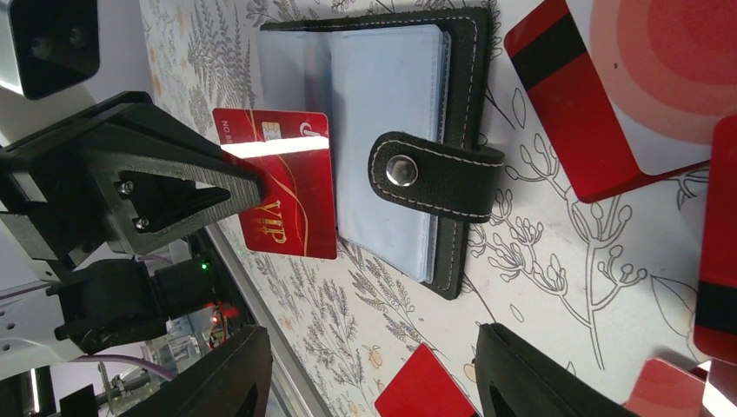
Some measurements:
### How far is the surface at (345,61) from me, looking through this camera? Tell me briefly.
Looks like 15.5 cm.

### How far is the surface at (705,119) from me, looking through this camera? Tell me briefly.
Looks like 7.7 cm.

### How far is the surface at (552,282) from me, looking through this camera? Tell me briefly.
Looks like 11.6 cm.

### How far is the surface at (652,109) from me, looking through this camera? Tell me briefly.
Looks like 8.4 cm.

